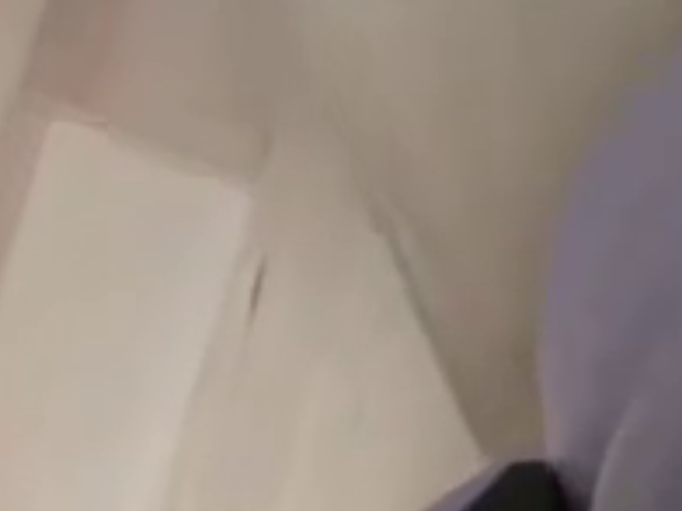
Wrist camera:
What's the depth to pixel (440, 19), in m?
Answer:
0.170 m
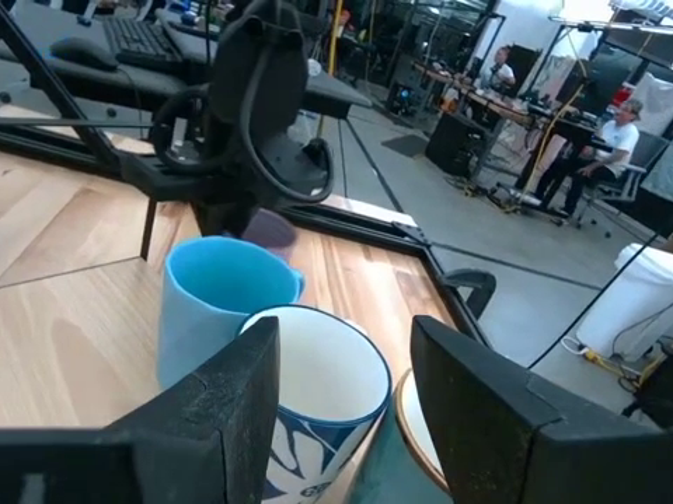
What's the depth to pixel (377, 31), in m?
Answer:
5.214 m
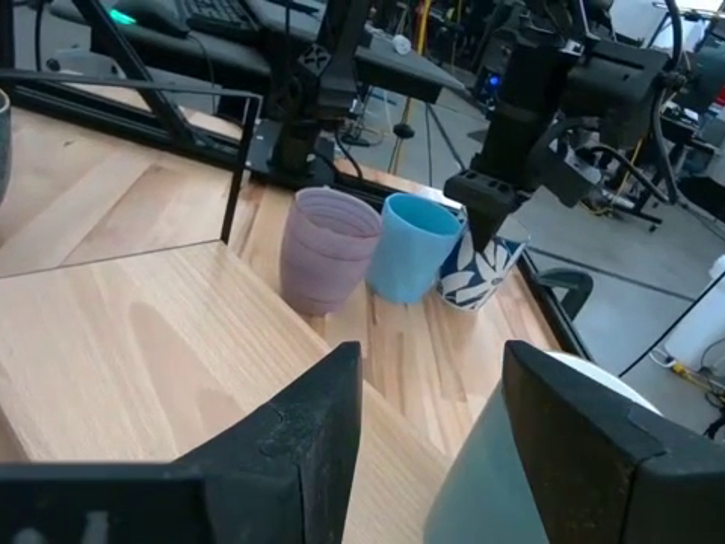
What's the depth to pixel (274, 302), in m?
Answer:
0.406 m
